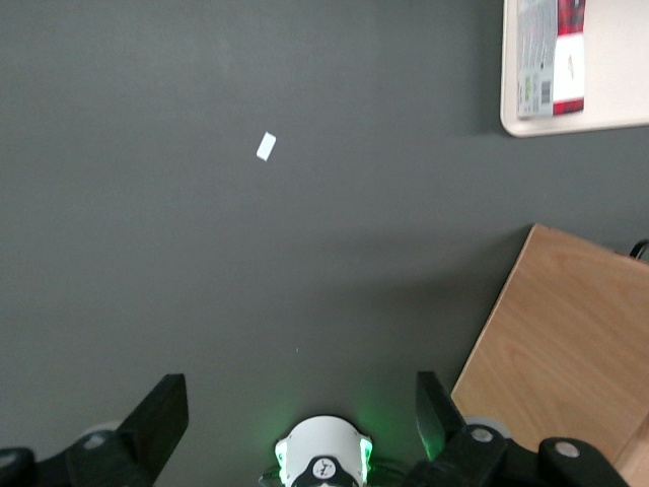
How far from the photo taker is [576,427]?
448 millimetres

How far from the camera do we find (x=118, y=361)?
705 millimetres

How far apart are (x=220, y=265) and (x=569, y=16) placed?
600 millimetres

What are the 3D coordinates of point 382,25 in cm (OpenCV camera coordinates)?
(7.8, -31.3, 55.0)

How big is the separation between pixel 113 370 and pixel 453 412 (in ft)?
2.47

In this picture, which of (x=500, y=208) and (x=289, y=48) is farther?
(x=500, y=208)

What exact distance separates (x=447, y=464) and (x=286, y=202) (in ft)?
1.83

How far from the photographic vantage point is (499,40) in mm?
561

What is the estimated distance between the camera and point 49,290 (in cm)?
65.9

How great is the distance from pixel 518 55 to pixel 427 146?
17.9 centimetres

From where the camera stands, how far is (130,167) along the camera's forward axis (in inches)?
23.63

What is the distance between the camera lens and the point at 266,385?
2.392 ft

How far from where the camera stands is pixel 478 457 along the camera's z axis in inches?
3.71

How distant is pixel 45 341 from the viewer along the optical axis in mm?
688

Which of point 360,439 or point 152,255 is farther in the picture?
point 360,439

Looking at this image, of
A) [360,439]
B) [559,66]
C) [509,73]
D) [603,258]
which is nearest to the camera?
[603,258]

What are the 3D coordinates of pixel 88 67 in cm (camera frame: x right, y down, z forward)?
(-34.0, -25.8, 55.6)
